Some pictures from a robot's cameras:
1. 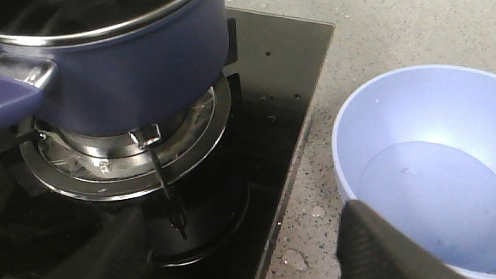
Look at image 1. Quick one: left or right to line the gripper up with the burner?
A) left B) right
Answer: A) left
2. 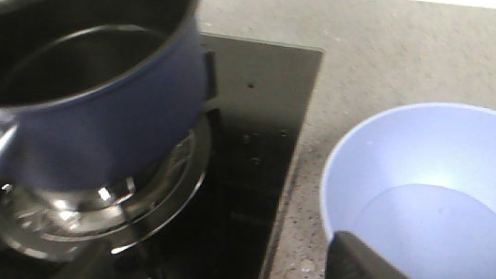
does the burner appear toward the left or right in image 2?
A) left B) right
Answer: A) left
